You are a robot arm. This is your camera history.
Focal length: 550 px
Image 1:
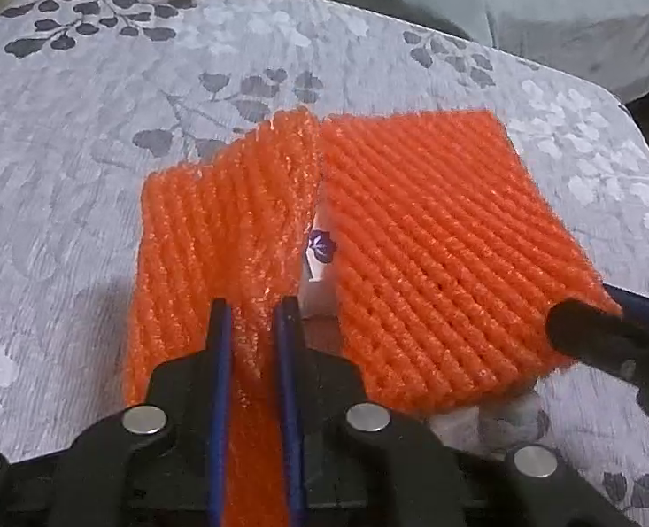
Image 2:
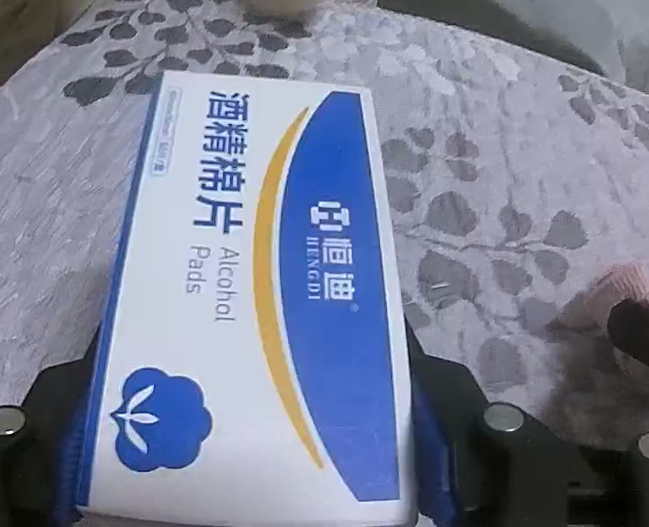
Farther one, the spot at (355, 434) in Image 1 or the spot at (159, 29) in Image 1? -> the spot at (159, 29) in Image 1
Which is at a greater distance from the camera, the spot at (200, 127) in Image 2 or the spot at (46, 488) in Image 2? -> the spot at (200, 127) in Image 2
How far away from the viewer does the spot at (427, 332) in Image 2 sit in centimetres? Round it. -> 21 cm
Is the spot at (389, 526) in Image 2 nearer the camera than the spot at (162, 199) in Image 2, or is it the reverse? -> the spot at (389, 526) in Image 2
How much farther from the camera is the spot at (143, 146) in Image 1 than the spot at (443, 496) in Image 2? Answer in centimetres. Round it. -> 21 cm
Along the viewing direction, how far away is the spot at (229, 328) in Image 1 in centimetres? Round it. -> 11 cm
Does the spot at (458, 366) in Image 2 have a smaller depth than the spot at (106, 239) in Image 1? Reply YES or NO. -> YES
